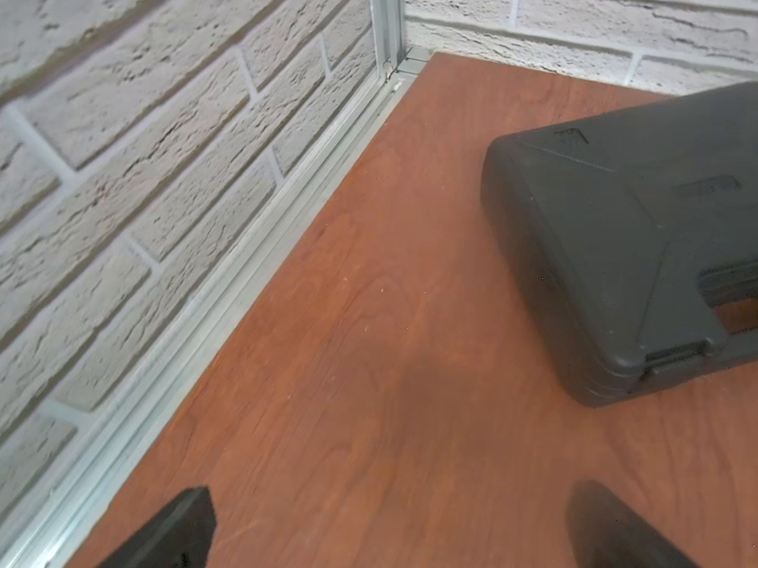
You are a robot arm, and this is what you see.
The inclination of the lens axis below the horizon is 56°.
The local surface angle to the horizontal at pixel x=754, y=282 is 78°.
